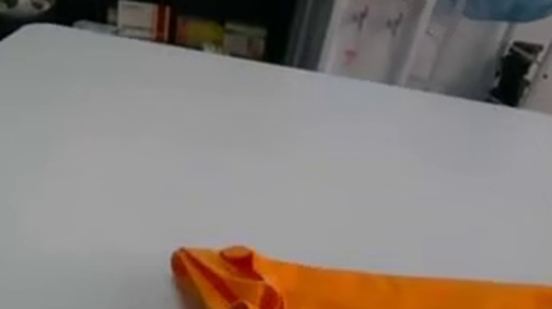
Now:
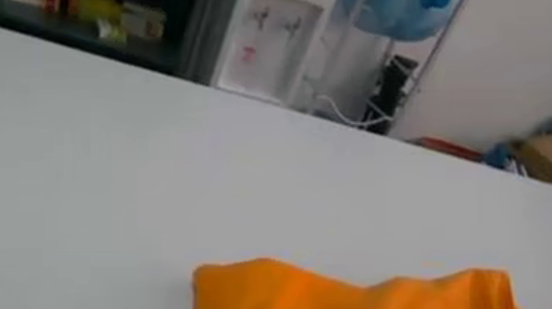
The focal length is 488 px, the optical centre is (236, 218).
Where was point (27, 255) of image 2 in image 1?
[112, 201]
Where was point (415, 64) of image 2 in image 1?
[539, 48]
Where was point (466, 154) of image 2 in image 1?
out of view
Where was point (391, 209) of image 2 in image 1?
[495, 169]
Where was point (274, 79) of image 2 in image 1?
[378, 79]
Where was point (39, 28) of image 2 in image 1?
hidden
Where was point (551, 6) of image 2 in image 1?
out of view
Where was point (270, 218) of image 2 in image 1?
[353, 175]
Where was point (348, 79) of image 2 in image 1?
[462, 74]
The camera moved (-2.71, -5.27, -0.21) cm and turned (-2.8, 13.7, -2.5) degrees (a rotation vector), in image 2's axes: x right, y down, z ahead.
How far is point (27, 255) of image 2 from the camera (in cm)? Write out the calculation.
In image 1: (112, 201)
Lens distortion: small
Without the rotation = (112, 201) rotated by (2.8, -13.7, 2.5) degrees = (-22, 165)
Parallax in y = 165 - 255 = -90 px
Pixels from centre = 165 - 218 = -53 px
Depth = (focal length * move down - pixels from centre * move ahead) / parallax = (488 * (-5.27) - (-53) * (-0.21)) / (-90) = (-2571.76 - 11.13) / (-90) = -2582.89 / (-90) = 28.7 cm
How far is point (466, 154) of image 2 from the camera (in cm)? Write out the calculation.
In image 1: out of view, so can't triangulate
Estimated depth: about 237.0 cm
